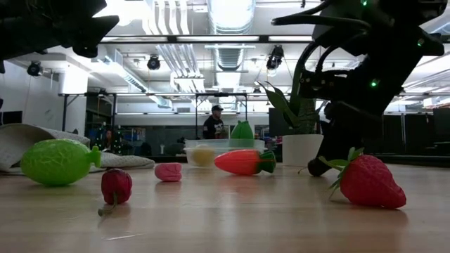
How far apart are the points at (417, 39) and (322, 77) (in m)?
0.105
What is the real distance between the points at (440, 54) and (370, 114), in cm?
14.9
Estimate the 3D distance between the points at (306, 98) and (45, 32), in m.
0.416
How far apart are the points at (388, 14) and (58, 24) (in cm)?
42.5
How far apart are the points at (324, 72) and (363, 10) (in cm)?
7.3
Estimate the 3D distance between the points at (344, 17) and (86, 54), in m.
0.448
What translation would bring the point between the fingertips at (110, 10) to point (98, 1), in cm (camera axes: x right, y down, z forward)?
-0.4, -0.1, -2.9
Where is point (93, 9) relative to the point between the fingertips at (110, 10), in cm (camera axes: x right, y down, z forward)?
-1.0, 1.4, -3.2
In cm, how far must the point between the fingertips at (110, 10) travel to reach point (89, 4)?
3.8
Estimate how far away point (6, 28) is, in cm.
34.8
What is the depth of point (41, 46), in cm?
37.3
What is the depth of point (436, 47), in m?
0.271
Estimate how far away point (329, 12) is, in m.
0.261
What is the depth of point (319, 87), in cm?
28.4
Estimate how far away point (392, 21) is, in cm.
24.7
